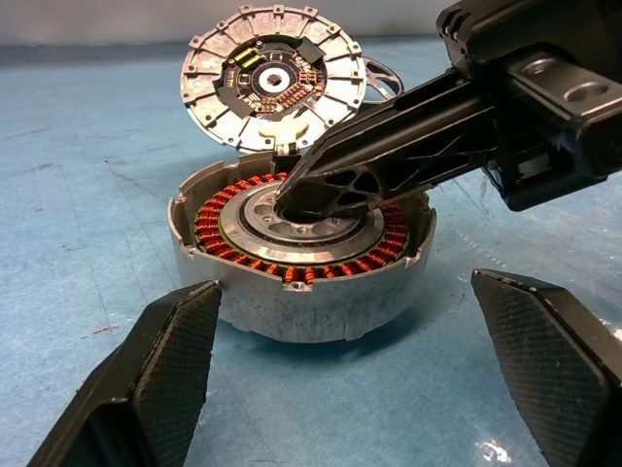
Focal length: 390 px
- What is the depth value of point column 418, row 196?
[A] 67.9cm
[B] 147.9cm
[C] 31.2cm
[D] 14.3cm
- [D]
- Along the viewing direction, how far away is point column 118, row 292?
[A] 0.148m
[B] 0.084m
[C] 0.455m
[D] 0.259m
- [A]
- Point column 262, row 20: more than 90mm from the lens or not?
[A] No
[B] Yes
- [B]
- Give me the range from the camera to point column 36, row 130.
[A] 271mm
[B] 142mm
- [A]
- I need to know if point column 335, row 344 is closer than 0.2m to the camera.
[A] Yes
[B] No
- [A]
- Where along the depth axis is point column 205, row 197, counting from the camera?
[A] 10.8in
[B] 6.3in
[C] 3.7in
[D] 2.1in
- [B]
